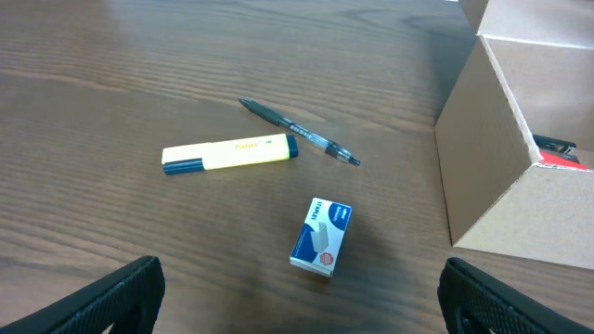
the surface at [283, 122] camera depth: 300 mm
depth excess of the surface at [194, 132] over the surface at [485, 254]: 72 mm
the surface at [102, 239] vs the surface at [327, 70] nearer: The surface at [102, 239]
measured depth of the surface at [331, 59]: 383 mm
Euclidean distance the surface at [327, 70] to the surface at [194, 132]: 175 mm
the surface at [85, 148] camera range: 279 mm
